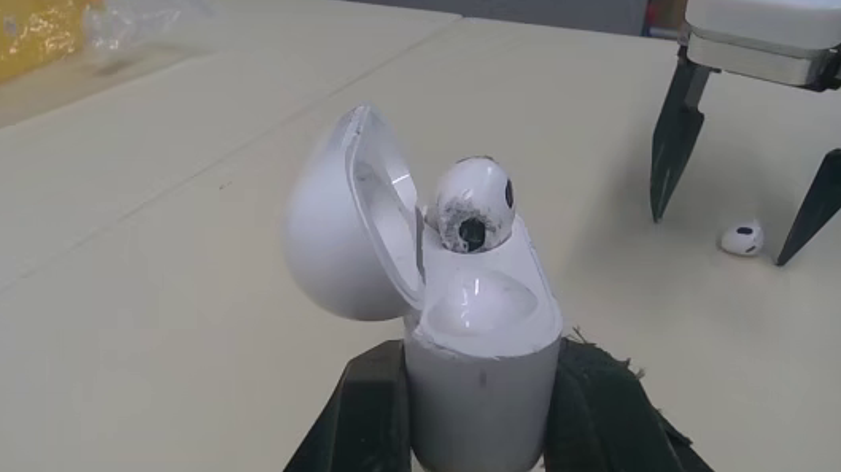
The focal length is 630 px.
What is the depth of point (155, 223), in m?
0.310
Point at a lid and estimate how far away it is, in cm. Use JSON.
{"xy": [353, 255], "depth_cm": 7.4}
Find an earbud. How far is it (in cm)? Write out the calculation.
Location: (474, 208)
Endpoints: (474, 158), (474, 251)
Size in the image = 251 - 158 = 93 px
Physical size: about 1.3 cm
Distance = focal length * physical size / size in the image = 630 * 1.3 / 93 = 8.8 cm
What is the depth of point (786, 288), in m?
0.270
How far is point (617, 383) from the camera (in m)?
0.075
